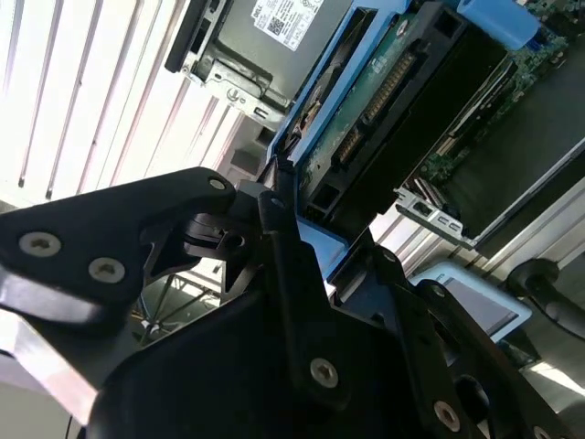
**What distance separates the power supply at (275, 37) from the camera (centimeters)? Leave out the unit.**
28.3

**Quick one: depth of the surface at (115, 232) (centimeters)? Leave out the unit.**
7.6

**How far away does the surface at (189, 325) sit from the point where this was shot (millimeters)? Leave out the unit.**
70

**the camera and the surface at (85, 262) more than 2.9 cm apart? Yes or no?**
yes

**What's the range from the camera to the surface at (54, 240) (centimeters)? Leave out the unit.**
6.8

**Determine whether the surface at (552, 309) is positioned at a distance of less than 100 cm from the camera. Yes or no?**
yes

